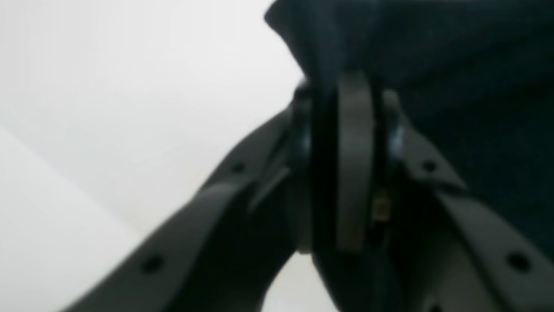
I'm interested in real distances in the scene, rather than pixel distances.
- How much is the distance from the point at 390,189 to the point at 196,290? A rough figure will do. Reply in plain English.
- Roughly 5cm.
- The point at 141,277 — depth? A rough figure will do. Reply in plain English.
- Depth: 7cm.
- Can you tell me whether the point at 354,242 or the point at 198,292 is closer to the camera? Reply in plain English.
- The point at 198,292, it seems.
